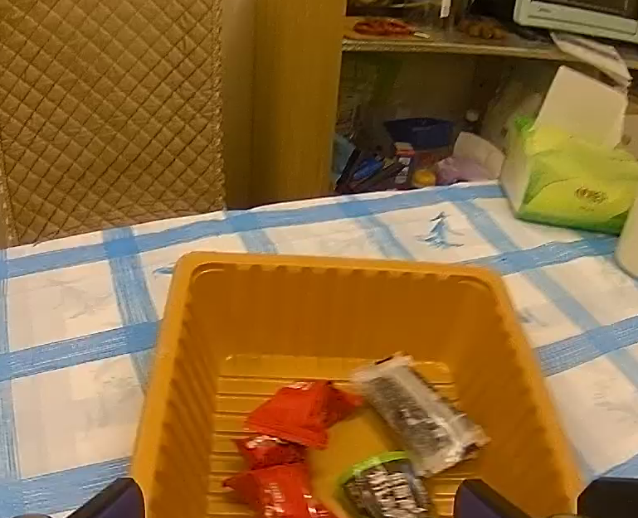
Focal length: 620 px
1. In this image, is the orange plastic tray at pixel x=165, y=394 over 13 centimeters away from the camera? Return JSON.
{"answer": true}
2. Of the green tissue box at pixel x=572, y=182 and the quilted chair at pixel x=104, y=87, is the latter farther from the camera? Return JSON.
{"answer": true}
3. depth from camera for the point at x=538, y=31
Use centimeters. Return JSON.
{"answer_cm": 116.5}
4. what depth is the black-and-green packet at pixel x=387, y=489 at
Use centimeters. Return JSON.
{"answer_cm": 31.1}
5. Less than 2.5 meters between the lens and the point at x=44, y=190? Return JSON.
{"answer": true}
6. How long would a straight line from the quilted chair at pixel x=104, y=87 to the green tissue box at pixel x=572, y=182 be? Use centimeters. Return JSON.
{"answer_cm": 79.3}
